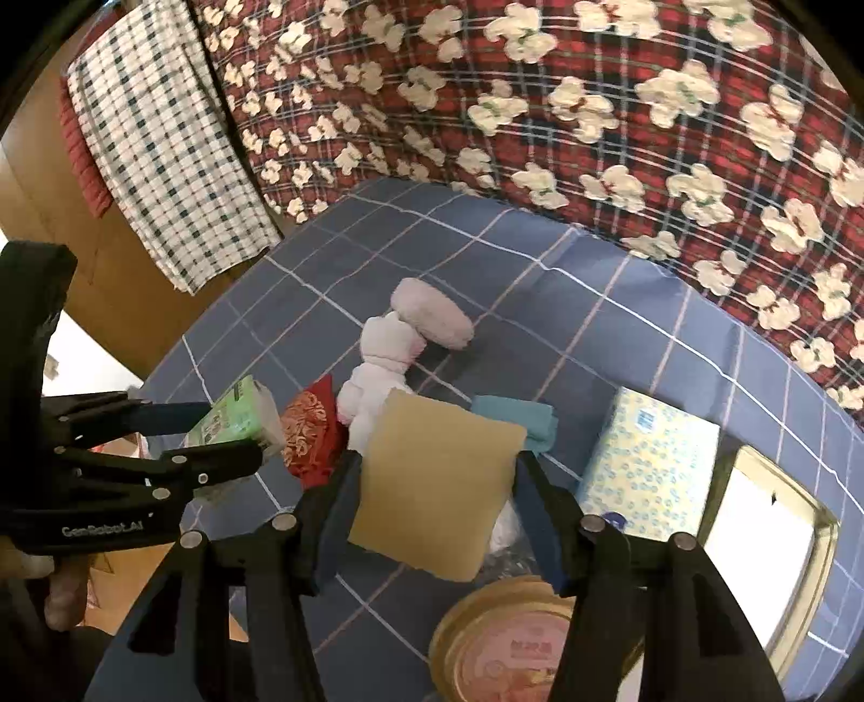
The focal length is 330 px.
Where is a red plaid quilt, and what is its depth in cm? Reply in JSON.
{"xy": [540, 108], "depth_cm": 25.3}
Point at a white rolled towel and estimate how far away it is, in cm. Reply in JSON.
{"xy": [378, 373], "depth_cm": 25.4}
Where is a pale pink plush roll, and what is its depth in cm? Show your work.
Position in the image: (432, 314)
Endpoints: (397, 286), (468, 343)
Size in the image = √((468 - 397)² + (343 - 286)²) = 91 px
Real size ≈ 7.9 cm
Depth = focal length · real size / size in the image = 330 · 7.9 / 91 = 28.6 cm
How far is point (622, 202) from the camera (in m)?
0.293
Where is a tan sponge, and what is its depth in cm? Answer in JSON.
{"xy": [438, 486], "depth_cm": 11.2}
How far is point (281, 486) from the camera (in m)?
0.264
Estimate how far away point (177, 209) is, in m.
0.639
